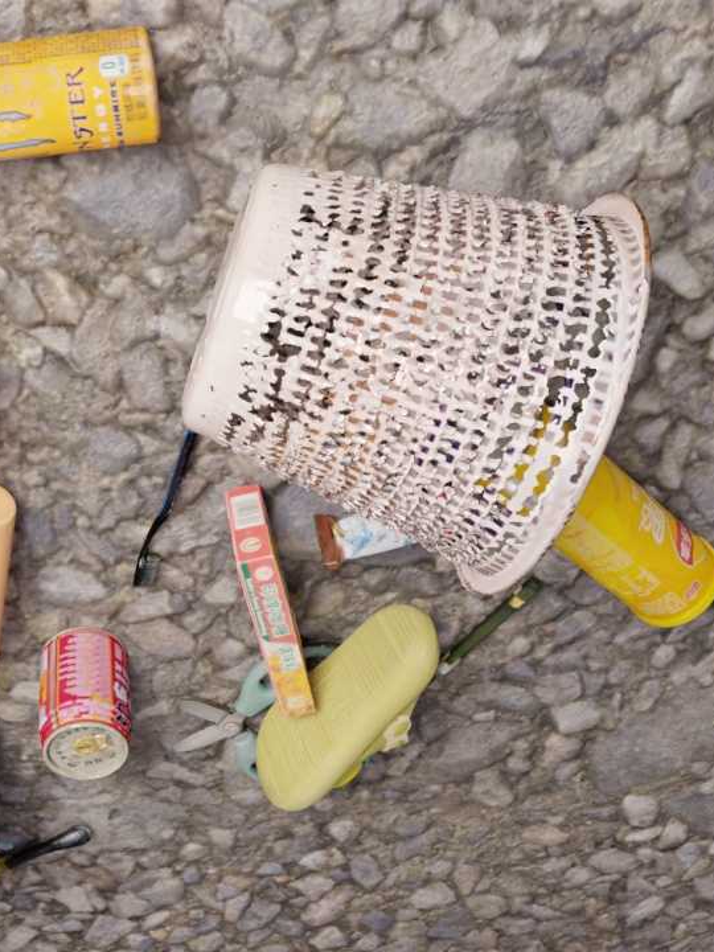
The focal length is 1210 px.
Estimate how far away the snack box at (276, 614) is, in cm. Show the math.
Edge pixels: (238, 486), (298, 716)
Actual size parallel to the image plane ≈ 16.5 cm
Size in pixels = √((298 − 238)² + (716 − 486)²) = 238 px
Distance = focal length × actual size ÷ size in pixels = 1210 × 16.5 ÷ 238 = 83.9 cm
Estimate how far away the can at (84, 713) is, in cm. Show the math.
Edge pixels: (85, 628), (84, 780)
Actual size parallel to the image plane ≈ 11.0 cm
Size in pixels = √((85 − 84)² + (780 − 628)²) = 152 px
Distance = focal length × actual size ÷ size in pixels = 1210 × 11.0 ÷ 152 = 87.6 cm
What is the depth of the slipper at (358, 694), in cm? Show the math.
Edge pixels: (262, 790), (436, 631)
Actual size parallel to the image plane ≈ 17.3 cm
Size in pixels = √((436 − 262)² + (790 − 631)²) = 236 px
Distance = focal length × actual size ÷ size in pixels = 1210 × 17.3 ÷ 236 = 88.7 cm
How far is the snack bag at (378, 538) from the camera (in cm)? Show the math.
Edge pixels: (321, 561), (429, 552)
Actual size parallel to the image plane ≈ 7.5 cm
Size in pixels = √((429 − 321)² + (561 − 552)²) = 108 px
Distance = focal length × actual size ÷ size in pixels = 1210 × 7.5 ÷ 108 = 84.0 cm
